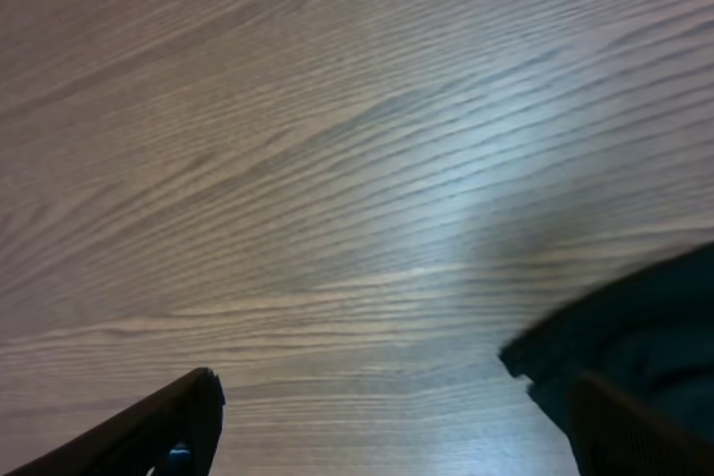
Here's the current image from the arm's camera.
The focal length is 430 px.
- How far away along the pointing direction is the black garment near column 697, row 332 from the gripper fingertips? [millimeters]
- Approx. 132 millimeters.
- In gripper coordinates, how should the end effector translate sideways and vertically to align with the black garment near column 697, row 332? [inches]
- The gripper should go 7.0 inches to the right and 3.3 inches down.
